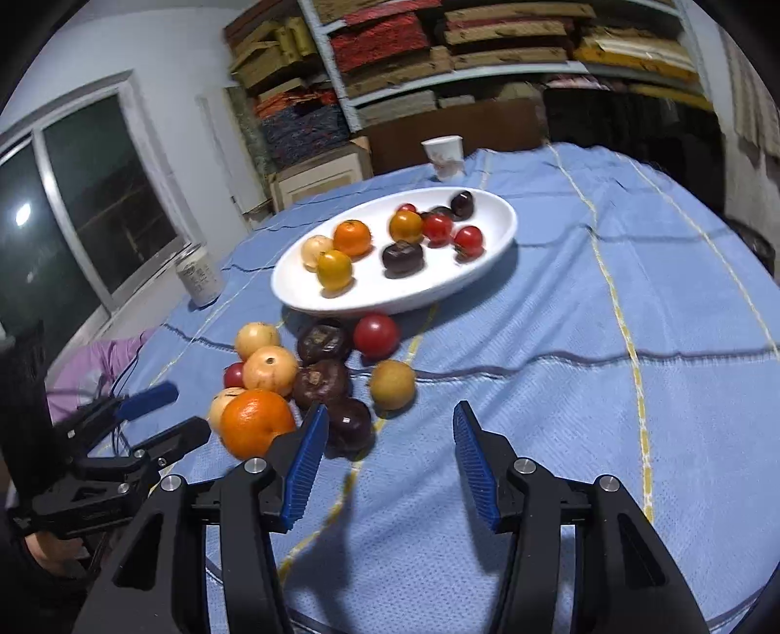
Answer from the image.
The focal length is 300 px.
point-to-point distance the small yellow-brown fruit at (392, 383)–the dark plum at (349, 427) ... 35 mm.
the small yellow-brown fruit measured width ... 26 mm.
